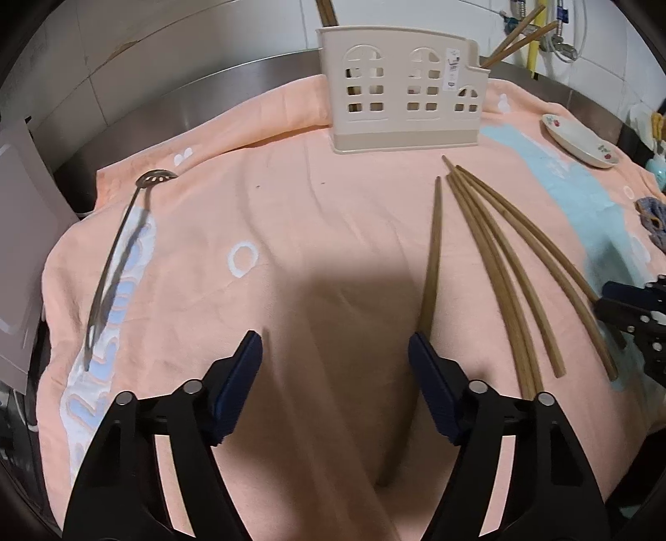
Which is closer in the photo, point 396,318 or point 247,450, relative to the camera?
point 247,450

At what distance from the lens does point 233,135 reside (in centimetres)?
27.5

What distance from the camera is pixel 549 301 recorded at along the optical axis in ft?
0.432

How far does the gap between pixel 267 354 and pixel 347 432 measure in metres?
0.060

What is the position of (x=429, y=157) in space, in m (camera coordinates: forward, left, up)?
(0.246, -0.102, 0.120)

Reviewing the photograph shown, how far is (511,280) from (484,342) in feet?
0.179

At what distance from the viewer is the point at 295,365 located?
0.420 feet

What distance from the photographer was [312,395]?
0.118 metres

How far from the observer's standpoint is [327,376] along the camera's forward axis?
4.86 inches

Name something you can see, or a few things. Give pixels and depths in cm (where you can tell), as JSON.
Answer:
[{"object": "beige utensil holder", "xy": [403, 96], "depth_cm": 21.1}, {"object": "white board", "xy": [21, 266]}, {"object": "white floral dish", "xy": [578, 141]}, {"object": "slotted metal spoon", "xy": [103, 281]}, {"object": "peach towel", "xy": [316, 232], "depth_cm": 18.6}]

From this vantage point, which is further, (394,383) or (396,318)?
(396,318)

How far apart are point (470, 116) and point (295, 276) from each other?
0.275 metres

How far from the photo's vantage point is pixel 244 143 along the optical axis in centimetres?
28.2

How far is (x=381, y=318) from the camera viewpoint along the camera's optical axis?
0.462ft

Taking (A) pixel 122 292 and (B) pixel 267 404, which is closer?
(B) pixel 267 404

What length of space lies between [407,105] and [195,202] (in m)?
0.242

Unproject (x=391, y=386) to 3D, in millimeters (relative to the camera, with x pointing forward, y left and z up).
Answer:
(117, -28, -59)

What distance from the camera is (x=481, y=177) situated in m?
0.222
